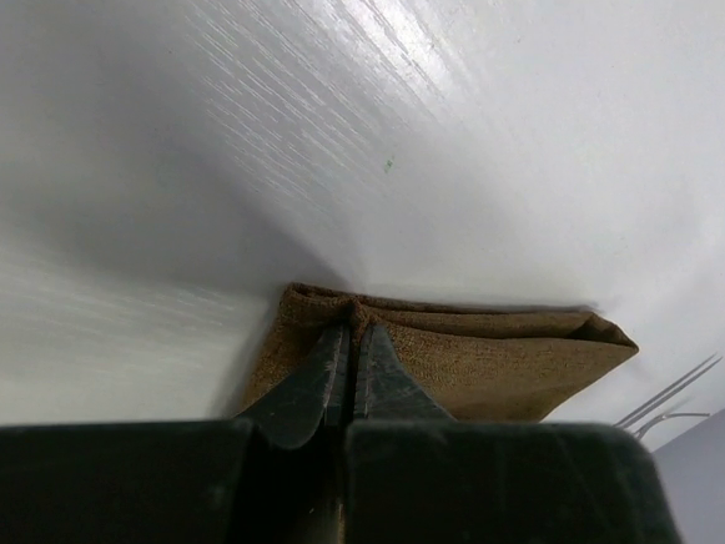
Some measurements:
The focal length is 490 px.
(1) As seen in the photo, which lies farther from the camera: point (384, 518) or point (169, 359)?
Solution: Point (169, 359)
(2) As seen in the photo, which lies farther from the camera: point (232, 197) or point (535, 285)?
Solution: Point (535, 285)
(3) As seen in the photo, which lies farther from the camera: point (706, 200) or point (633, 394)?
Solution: Point (633, 394)
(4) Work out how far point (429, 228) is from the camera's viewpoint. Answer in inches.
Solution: About 5.7 inches
